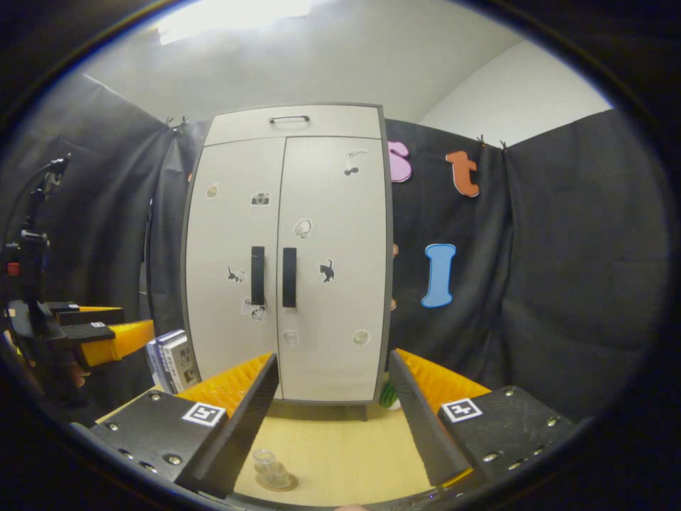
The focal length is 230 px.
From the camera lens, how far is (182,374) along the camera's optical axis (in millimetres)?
527

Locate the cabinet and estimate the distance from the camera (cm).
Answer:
(288, 262), 48.7 cm

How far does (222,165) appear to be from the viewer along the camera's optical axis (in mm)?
513

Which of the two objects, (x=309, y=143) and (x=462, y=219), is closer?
(x=309, y=143)

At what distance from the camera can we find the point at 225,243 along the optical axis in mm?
502

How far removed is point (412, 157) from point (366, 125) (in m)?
0.474

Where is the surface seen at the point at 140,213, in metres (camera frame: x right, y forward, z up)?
(-0.873, 0.690, 0.216)

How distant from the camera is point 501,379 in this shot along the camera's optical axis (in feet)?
2.739

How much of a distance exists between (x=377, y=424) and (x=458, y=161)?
1.307 meters

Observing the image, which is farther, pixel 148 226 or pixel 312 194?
pixel 148 226

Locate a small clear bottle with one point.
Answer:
[269,464]

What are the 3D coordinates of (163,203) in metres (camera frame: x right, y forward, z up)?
(-0.780, 0.758, 0.271)

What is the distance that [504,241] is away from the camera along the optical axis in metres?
0.937

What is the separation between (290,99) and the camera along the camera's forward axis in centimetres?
165.2

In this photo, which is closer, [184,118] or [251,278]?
[251,278]

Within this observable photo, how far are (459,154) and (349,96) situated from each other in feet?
5.065

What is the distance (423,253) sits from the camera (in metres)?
0.935

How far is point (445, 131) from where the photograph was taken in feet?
3.152

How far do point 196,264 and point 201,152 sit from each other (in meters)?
0.368
